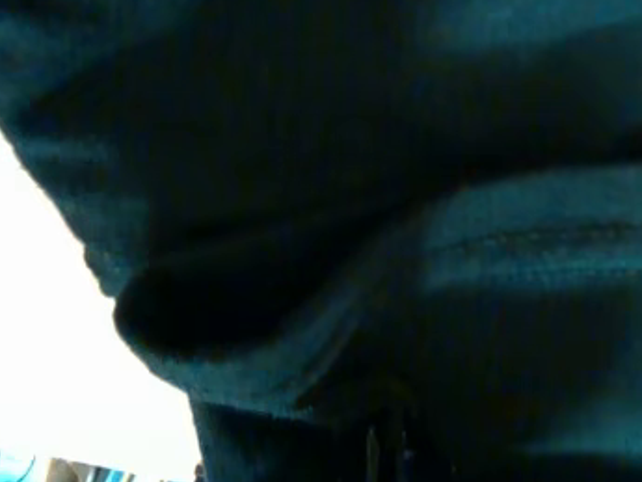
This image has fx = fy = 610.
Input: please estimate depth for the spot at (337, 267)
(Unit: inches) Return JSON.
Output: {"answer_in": 4}
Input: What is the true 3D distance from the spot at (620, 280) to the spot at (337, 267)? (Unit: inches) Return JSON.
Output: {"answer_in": 2}
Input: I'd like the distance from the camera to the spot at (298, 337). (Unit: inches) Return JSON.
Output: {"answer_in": 4}
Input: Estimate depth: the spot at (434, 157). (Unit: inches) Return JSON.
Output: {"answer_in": 4}
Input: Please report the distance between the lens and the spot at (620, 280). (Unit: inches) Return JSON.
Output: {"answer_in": 4}
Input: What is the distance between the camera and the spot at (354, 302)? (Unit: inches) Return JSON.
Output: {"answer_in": 4}
